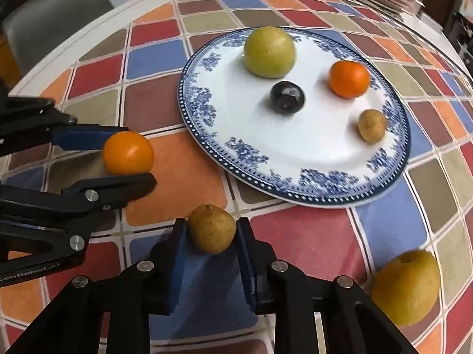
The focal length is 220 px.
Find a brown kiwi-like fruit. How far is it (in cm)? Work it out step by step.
Location: (211, 226)
Edge pixels: (193, 210), (228, 245)
Span in the image = √((228 − 193)² + (245 − 210)²) = 49 px
True span ≈ 2.6 cm
Depth = focal length × true span / span in the image = 220 × 2.6 / 49 = 11.7 cm
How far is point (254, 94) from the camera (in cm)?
18.0
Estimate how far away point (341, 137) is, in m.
0.155
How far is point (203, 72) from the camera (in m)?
0.188
